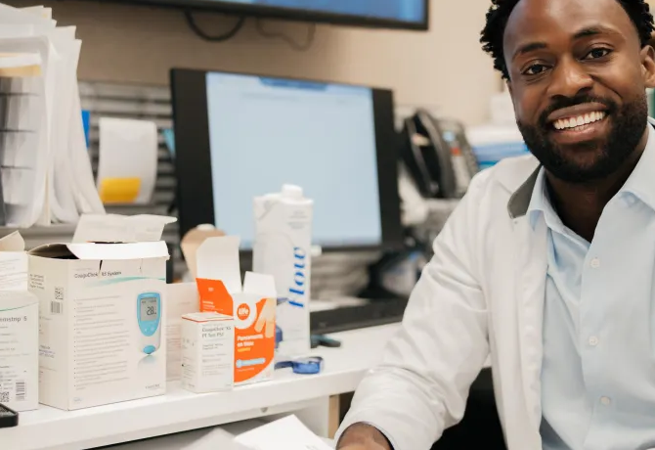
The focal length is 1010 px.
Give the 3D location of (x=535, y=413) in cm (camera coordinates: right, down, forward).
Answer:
(29, 26, 139)

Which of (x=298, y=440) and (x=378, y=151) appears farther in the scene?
(x=378, y=151)

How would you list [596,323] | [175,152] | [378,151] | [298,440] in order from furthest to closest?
[378,151] > [175,152] > [596,323] > [298,440]

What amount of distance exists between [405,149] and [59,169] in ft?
3.30

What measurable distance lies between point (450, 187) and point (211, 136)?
0.69 metres

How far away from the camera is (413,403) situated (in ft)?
4.44

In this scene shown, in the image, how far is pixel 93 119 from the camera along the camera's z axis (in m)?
1.89

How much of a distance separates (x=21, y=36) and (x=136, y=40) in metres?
0.54

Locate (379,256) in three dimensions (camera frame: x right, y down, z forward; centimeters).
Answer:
(12, 7, 225)

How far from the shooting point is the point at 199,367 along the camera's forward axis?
1.30m

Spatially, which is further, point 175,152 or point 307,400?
point 175,152

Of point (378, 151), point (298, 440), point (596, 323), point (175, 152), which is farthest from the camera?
point (378, 151)

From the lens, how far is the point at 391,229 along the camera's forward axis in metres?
2.19

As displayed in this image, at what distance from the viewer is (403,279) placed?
221cm

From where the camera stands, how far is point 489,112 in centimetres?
294

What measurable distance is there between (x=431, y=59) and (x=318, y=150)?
0.79 m

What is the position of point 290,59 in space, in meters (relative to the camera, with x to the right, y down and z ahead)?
(-0.08, -0.38, 2.32)

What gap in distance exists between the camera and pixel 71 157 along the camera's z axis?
61.6 inches

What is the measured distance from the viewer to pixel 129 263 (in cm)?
124

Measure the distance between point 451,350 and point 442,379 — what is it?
5 cm

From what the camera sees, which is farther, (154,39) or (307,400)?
(154,39)

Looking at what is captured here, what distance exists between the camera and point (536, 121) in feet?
4.67

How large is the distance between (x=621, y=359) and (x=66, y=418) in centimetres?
73
